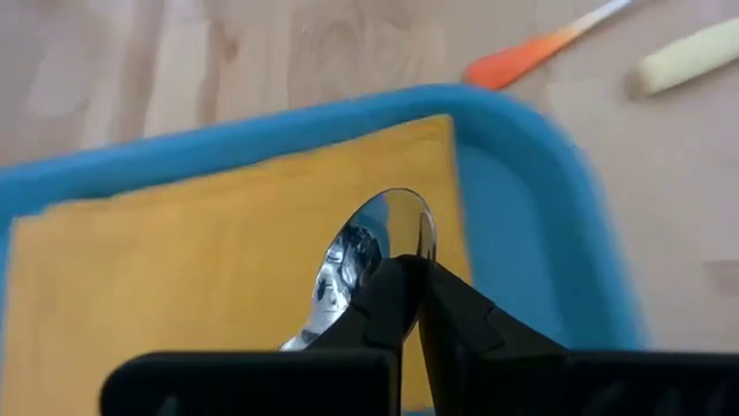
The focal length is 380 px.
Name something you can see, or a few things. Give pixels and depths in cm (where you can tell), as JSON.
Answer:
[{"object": "shiny metal bowl", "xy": [372, 245]}, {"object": "orange-handled utensil", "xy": [534, 51], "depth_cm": 19.6}]

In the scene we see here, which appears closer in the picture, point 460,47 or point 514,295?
point 514,295

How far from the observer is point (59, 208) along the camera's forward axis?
181 millimetres

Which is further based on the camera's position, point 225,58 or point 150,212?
point 225,58

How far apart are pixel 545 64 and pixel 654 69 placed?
0.051 metres

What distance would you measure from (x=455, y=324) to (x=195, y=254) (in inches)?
5.48

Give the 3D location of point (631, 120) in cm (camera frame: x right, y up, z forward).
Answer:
(12.6, 4.4, 18.0)

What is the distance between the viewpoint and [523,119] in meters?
0.158

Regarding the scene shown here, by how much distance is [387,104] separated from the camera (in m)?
0.165

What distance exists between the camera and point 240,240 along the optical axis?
0.552ft

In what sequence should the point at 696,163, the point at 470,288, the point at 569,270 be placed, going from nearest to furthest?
the point at 470,288 < the point at 569,270 < the point at 696,163

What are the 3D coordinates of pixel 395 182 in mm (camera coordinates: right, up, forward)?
(11, 13, 162)

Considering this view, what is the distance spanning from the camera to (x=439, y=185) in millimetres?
159

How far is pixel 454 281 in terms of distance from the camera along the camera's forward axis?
86 millimetres

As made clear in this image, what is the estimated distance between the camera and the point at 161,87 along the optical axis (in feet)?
0.713

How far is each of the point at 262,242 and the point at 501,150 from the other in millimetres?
116

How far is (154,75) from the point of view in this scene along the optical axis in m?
0.220

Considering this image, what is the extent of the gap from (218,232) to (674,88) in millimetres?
230
